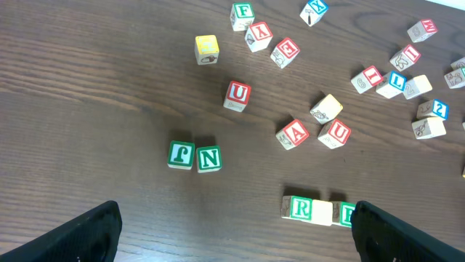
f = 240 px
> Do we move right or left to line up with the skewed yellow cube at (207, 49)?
Going by the photo, left.
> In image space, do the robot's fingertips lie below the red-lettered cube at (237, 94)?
Yes.
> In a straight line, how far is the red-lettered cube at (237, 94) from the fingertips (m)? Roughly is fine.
Looks like 0.25 m.
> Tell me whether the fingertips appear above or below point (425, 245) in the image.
The fingertips appear above point (425, 245) in the image.
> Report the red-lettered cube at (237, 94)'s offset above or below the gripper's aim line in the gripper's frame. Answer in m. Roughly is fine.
It's 0.03 m down in the gripper's frame.
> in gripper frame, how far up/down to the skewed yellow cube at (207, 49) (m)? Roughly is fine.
It's 0.03 m up in the gripper's frame.
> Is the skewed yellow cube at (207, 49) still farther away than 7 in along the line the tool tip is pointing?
Yes.
